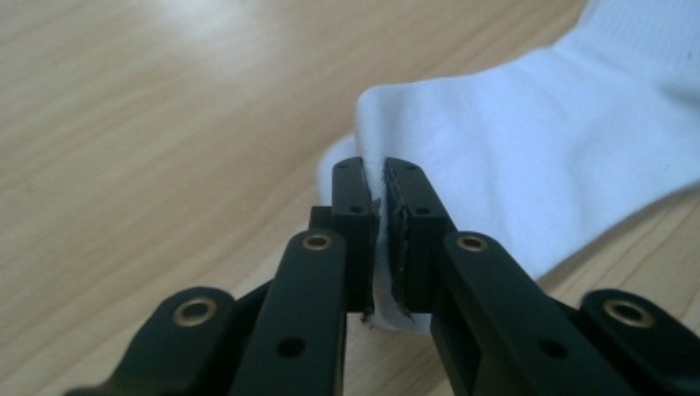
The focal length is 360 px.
Tell me the distance from the viewpoint to the point at column 510, row 22. (Unit: centimetres) Just the number.
19.3
In this photo, does the point at column 471, row 38 lie less than 10 cm from the point the shot was taken from? Reply YES or NO.
NO
Tell me the distance between the camera and the point at column 411, row 335. (Unit: centimetres) Just the number.
13.2
How far off is the point at column 600, row 296 from whoever took this picture (centimetres)? Just the number.
6.2
How far from the point at column 411, row 335 is the point at column 132, row 89 (centimetres)? Just the number.
19.3
What depth does the camera see the point at column 491, row 187 at (centimetres)? Just the number.
14.2
depth from camera for the point at column 106, row 83
(Unit: centimetres) Just the number.
20.2
What is the distance between the camera and the point at column 132, row 89 (centimetres)? Just the number.
19.8
